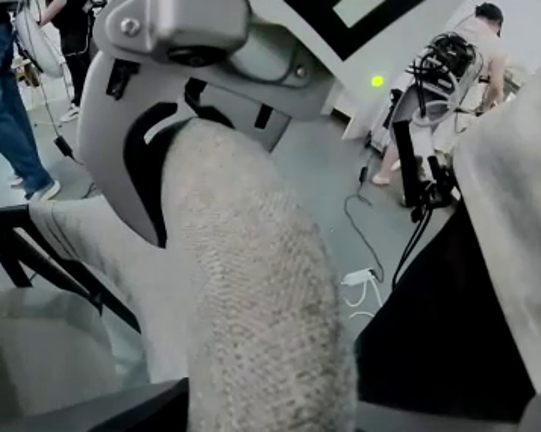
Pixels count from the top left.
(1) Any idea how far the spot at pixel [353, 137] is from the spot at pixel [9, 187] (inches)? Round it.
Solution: My estimate is 127 in.
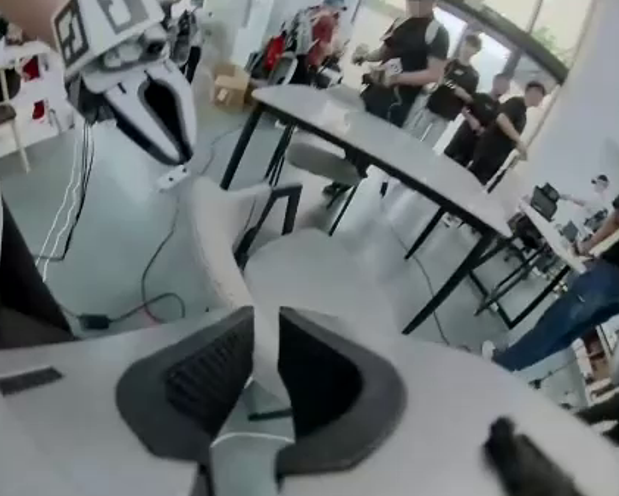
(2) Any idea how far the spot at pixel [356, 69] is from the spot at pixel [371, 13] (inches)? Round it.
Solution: My estimate is 38 in.
